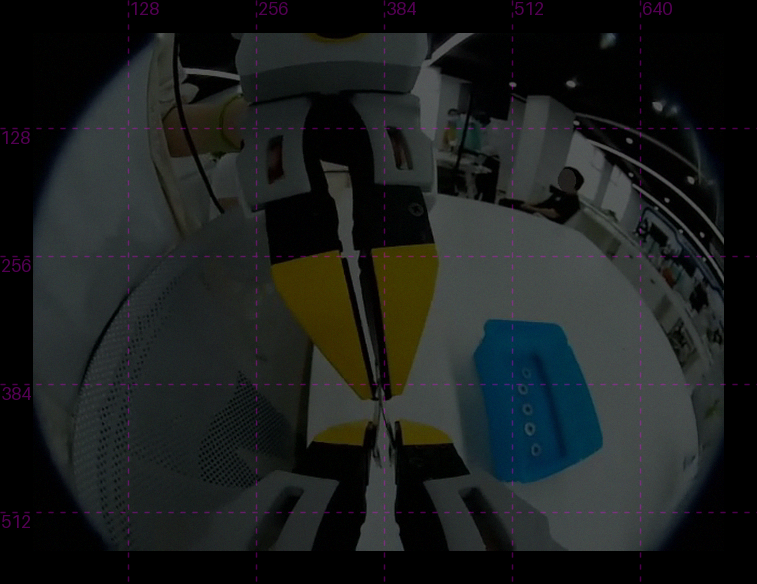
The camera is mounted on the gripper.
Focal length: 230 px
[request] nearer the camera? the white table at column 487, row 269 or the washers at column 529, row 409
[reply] The washers
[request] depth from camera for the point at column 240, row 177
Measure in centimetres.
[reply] 6.0 cm
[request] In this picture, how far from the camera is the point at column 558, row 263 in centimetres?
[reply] 46.6 cm
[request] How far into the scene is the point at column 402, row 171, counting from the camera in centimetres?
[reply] 7.0 cm
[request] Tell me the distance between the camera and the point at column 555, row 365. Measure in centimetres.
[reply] 21.7 cm
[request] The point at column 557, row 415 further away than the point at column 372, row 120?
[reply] Yes
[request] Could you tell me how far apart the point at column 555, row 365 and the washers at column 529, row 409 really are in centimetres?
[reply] 6.7 cm
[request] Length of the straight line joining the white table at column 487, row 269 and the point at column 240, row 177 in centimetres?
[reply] 41.0 cm
